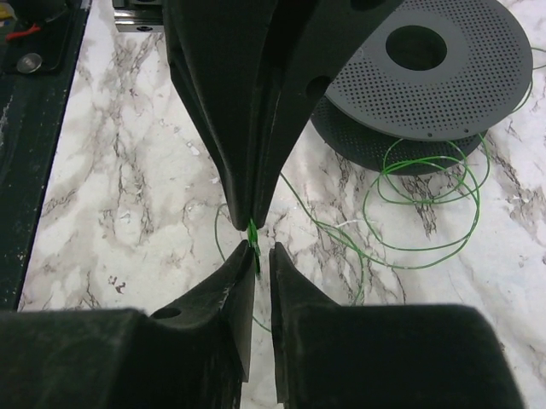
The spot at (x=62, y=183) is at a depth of 343 mm.
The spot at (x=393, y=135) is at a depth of 273 mm.
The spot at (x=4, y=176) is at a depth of 349 mm.
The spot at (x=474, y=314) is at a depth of 33 mm.
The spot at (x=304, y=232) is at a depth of 313 mm.
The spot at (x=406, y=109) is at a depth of 278 mm.
